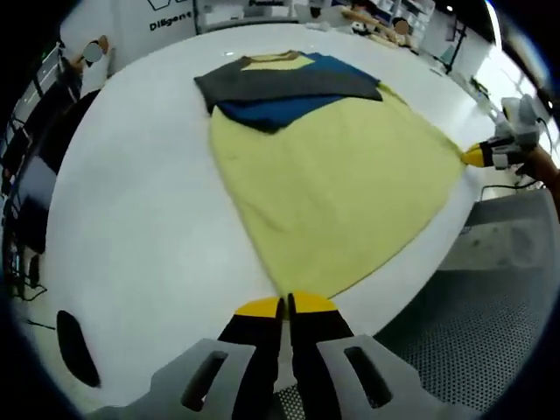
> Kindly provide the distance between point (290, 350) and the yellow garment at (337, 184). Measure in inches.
Approximately 5.8 in.
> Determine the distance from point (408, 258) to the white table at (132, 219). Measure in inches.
My estimate is 10.7 in.
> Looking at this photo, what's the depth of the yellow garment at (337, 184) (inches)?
It's about 6.6 in away.
